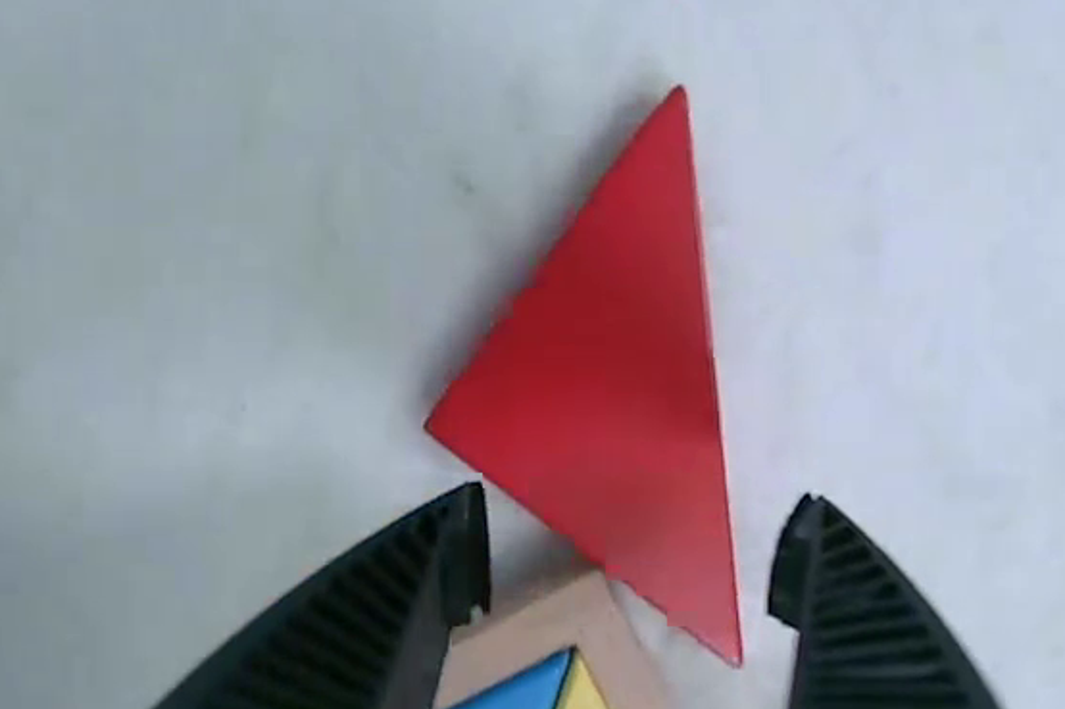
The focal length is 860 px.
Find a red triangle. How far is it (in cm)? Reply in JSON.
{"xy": [583, 408], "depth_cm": 14.6}
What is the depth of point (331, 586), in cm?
10.1
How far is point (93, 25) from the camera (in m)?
0.135
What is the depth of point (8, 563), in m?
0.150
